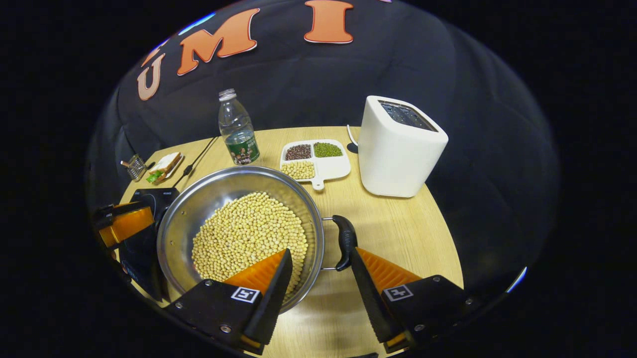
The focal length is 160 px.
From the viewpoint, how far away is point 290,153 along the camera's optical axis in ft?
1.25

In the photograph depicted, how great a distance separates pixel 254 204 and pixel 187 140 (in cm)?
64.1

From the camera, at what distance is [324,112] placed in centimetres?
54.4

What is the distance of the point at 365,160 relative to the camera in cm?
28.9

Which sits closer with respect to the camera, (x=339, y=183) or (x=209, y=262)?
(x=209, y=262)

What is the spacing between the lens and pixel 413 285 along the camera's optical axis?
6.2 centimetres

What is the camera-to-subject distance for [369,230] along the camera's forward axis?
0.793 feet

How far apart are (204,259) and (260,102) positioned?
55.9 cm

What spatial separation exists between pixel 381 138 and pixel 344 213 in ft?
0.50

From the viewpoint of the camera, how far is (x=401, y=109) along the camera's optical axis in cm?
27.9

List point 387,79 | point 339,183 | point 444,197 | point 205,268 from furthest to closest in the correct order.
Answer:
point 444,197
point 387,79
point 339,183
point 205,268

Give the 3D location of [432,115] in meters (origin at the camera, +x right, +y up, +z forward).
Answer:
(0.479, 0.321, 0.487)

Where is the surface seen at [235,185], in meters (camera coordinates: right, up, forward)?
(-0.146, -0.006, 0.252)

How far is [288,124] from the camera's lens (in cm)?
57.3

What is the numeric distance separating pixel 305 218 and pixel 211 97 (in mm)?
598

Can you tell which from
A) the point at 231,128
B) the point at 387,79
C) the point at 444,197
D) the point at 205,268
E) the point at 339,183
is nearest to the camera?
the point at 205,268

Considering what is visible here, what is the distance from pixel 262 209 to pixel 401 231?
23.9 cm

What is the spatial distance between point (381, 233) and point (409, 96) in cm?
57.8

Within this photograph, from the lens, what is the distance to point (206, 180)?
0.23m

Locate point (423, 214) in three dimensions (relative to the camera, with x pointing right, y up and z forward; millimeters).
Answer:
(203, -71, 257)

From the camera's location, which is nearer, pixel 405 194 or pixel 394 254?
pixel 394 254

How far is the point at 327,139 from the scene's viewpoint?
1.361 feet
